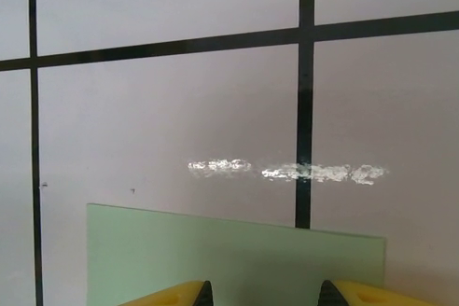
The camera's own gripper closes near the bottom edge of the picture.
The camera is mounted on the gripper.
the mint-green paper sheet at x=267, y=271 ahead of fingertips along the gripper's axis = 7 mm
